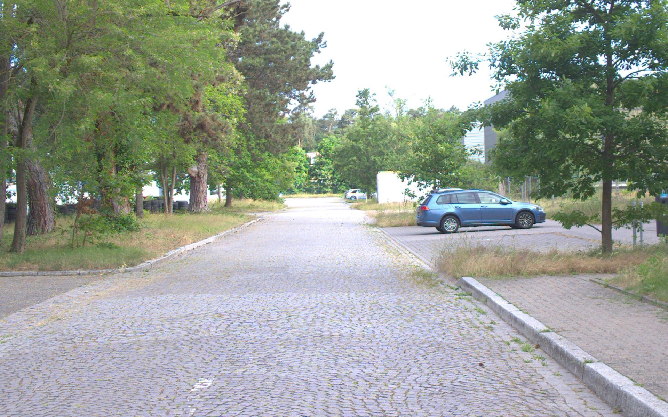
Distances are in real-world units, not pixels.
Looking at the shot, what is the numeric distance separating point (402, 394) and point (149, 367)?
2.57 meters

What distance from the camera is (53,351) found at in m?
12.2

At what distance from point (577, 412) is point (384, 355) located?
110 inches

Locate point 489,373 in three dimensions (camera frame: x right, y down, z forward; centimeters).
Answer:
(134, 144, 1018)

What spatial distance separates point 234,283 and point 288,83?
3781 centimetres

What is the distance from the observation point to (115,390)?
30.6ft

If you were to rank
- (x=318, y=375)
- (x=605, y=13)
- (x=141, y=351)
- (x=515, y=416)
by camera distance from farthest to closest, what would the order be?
(x=605, y=13) → (x=141, y=351) → (x=318, y=375) → (x=515, y=416)

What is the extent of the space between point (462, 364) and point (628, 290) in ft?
17.6

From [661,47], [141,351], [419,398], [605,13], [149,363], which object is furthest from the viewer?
[605,13]

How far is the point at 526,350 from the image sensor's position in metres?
11.8

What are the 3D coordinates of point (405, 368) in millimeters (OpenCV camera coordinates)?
(643, 1425, 10408)

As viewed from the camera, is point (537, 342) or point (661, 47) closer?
point (537, 342)

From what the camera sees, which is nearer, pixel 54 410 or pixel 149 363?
pixel 54 410

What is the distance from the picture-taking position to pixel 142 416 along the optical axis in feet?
26.8

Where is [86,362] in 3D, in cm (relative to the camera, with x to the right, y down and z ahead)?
(-226, 146, 1102)

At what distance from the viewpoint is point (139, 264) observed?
25161 millimetres

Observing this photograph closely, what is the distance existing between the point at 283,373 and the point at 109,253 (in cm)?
1675

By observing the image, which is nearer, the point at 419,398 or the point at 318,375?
the point at 419,398

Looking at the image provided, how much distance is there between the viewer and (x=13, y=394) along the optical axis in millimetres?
9498

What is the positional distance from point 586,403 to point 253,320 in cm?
561

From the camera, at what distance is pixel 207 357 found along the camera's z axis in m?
11.0

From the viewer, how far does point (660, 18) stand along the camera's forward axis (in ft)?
63.2

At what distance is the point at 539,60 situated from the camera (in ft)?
63.5
